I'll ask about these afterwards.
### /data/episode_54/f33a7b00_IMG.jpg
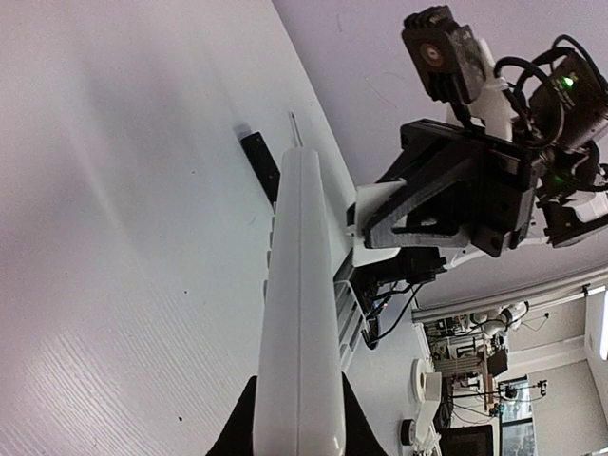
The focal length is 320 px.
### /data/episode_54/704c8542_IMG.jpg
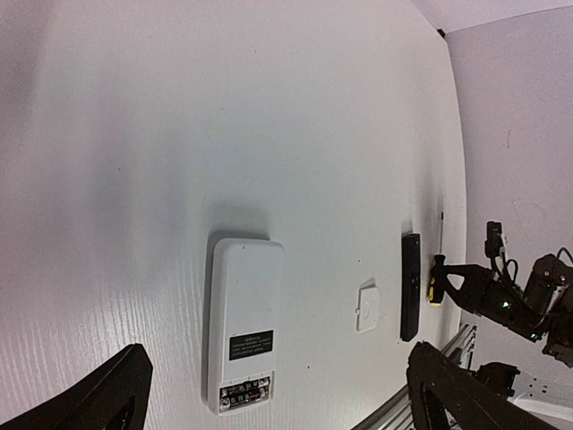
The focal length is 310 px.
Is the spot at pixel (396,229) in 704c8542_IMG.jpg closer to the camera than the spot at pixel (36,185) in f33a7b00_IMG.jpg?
No.
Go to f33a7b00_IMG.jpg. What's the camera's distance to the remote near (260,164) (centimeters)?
40.2
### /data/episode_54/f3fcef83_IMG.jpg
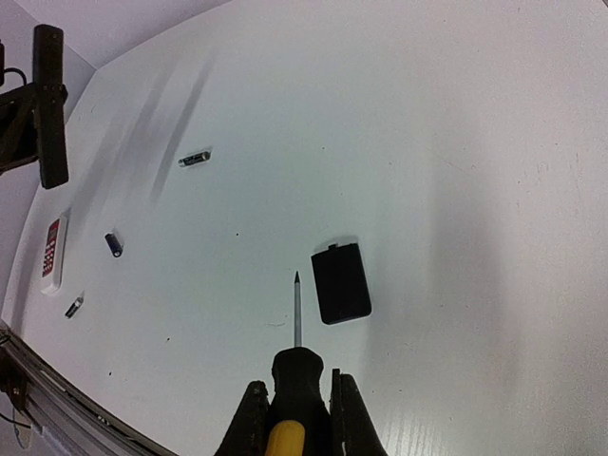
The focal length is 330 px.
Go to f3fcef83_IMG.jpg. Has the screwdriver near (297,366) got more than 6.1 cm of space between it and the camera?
Yes.
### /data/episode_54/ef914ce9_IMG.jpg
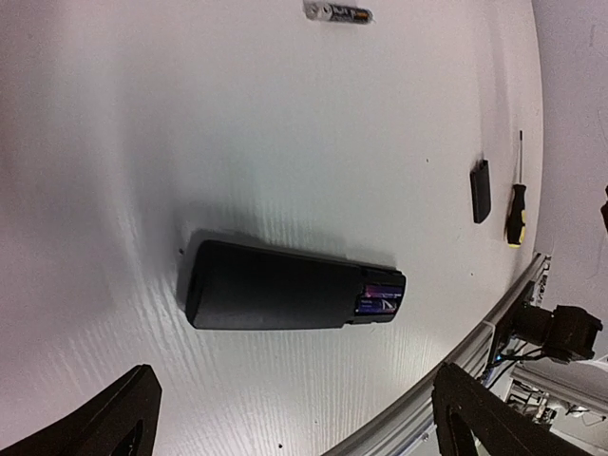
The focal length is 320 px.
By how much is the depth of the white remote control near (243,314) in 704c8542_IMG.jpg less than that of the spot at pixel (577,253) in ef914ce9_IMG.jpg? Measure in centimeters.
28.2
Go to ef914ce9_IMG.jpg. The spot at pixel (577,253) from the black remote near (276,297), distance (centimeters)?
66.3
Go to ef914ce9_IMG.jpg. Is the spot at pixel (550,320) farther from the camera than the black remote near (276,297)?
Yes.
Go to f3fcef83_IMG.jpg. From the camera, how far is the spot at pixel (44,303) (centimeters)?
43.6
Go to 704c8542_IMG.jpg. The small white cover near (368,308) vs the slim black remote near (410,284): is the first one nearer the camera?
Yes.
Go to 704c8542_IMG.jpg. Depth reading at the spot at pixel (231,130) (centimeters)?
21.4
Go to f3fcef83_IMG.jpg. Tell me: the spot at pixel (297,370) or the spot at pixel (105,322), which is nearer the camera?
spot at pixel (297,370)
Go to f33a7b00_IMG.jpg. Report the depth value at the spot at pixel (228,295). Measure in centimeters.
31.2
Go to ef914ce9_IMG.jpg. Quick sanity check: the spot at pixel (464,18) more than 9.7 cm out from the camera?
Yes.
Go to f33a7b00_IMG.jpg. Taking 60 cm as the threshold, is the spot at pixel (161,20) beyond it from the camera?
No.
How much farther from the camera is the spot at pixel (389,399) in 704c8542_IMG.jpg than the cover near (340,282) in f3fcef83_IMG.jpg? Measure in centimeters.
12.9
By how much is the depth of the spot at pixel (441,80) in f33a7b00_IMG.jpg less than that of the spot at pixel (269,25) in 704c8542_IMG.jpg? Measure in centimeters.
8.3
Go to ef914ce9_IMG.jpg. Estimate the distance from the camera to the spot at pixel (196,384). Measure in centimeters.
14.4
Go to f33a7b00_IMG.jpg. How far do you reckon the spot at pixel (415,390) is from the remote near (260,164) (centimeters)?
65.7
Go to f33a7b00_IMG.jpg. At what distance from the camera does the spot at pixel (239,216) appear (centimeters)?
35.9
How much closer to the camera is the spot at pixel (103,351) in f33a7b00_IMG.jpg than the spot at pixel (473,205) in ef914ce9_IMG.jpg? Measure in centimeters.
9.7
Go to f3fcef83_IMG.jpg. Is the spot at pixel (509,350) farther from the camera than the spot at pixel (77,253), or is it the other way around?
spot at pixel (77,253)
